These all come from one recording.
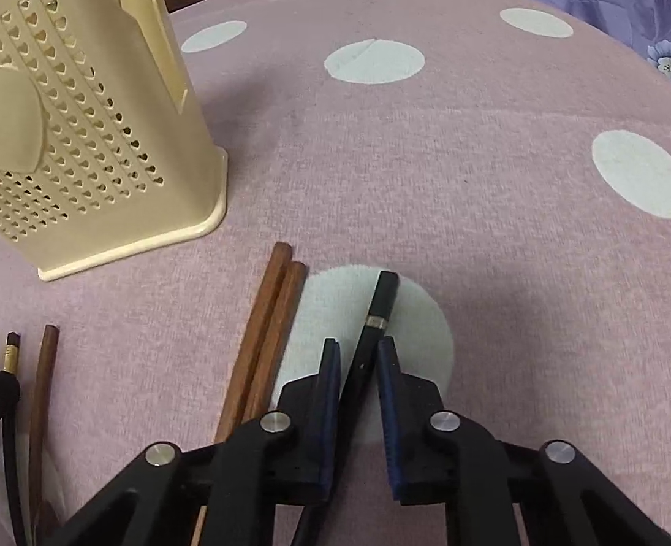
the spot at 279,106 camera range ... 21.7 cm
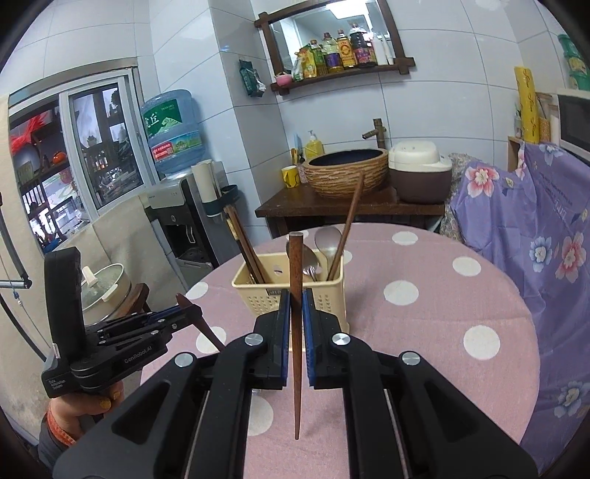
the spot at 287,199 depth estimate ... 104.4 cm
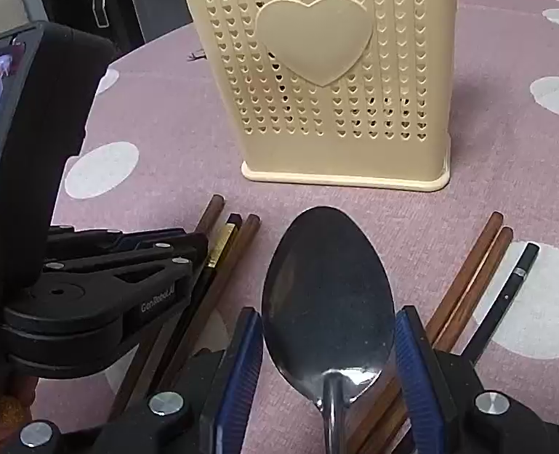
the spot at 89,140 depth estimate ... 38.2 cm
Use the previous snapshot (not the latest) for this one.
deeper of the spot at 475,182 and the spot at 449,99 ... the spot at 449,99
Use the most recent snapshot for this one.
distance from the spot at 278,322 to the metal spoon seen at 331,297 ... 1.6 cm
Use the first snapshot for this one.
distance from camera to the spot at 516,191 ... 15.8 cm
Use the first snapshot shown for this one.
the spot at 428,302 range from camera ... 13.8 cm
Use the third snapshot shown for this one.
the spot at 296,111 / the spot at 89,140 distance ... 23.2 cm
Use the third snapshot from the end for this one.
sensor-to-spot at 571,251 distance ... 13.8 cm
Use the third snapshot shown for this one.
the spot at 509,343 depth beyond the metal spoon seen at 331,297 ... 6.0 cm
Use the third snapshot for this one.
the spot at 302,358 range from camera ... 11.4 cm
